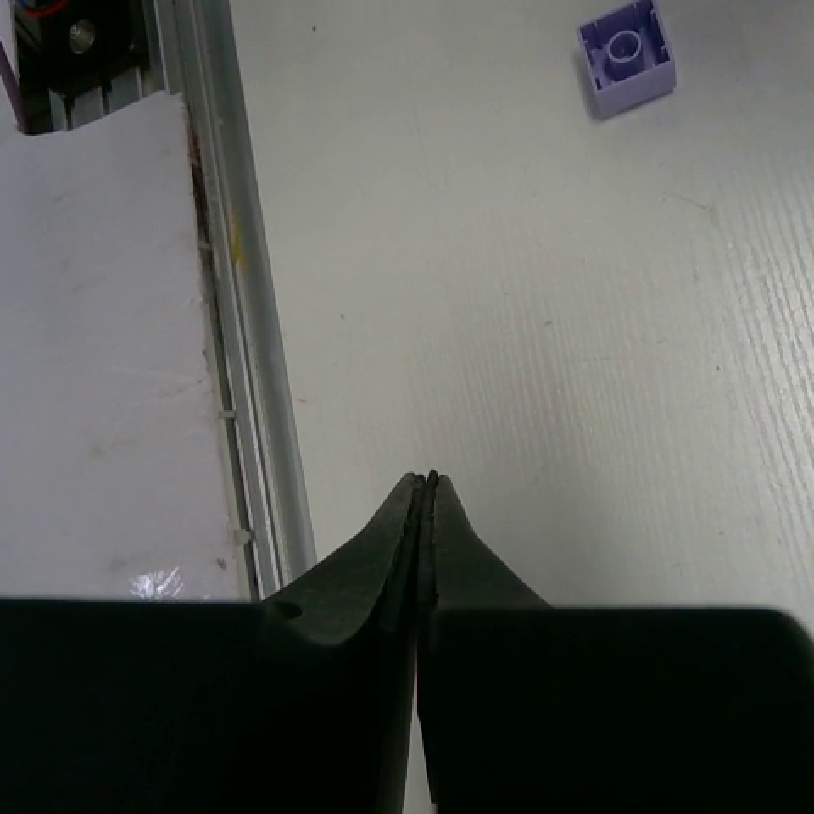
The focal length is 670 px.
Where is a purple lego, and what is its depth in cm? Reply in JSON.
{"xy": [626, 43], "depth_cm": 26.7}
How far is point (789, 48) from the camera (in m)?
0.26
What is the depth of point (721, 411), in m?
0.26
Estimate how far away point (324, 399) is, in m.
0.33
